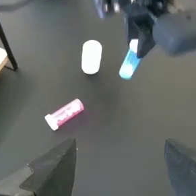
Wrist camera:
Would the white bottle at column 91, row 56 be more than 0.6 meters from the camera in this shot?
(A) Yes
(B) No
B
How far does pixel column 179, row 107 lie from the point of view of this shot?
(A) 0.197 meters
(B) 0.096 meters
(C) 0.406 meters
C
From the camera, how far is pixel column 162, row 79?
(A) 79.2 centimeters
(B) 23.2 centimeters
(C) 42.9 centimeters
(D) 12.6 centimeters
C
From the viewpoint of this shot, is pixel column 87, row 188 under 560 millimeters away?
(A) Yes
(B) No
A
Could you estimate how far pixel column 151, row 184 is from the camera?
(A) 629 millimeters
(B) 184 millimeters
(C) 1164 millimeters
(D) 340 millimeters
D
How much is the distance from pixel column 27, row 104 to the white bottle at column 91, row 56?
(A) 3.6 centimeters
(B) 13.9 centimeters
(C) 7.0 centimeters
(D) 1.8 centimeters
B
